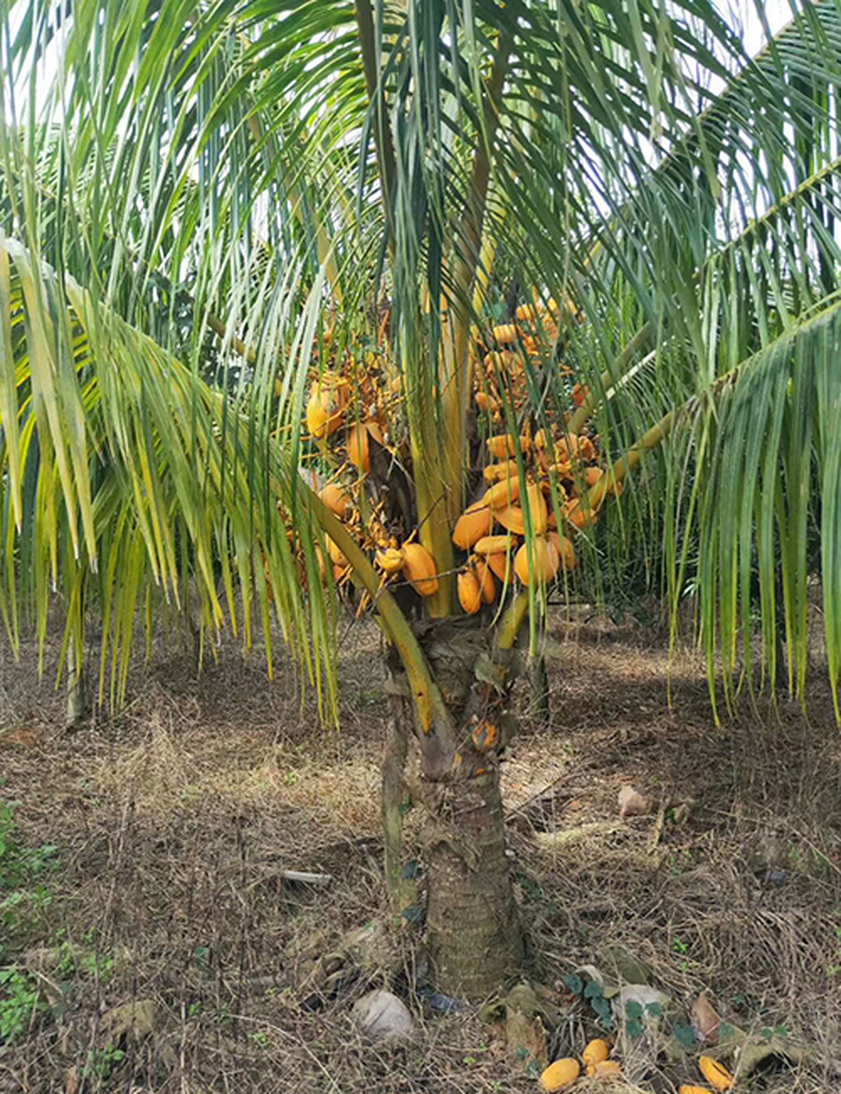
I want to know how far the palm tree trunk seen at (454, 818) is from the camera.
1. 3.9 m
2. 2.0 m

1. 3.9 m

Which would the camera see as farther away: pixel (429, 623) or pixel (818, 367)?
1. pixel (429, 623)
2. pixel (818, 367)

1. pixel (429, 623)

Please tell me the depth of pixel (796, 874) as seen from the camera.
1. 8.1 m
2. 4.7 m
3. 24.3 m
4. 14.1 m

2. 4.7 m

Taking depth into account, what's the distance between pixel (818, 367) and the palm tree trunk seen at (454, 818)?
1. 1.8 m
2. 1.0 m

1. 1.8 m

